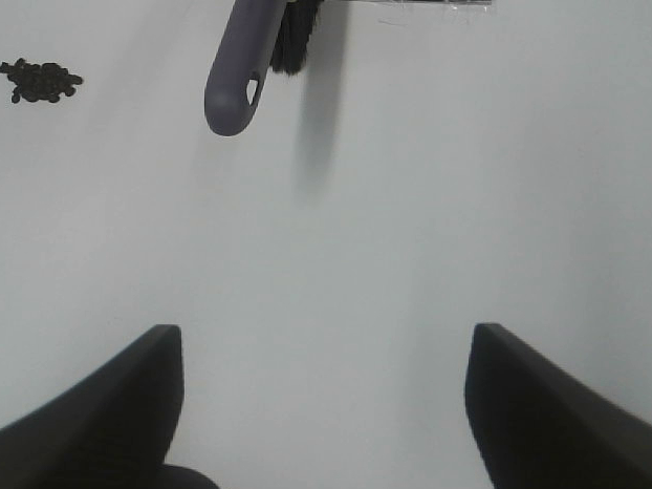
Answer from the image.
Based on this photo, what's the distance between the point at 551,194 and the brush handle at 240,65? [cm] Straight-line distance, the point at 551,194 to the brush handle at 240,65: 26.0 centimetres.
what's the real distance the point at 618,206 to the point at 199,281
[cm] The point at 199,281 lies at a distance from the point at 618,206 of about 32.7 centimetres.
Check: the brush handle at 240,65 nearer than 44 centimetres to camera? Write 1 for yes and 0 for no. 1
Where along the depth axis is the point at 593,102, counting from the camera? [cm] Along the camera's viewing axis, the point at 593,102 is 43.2 centimetres out.
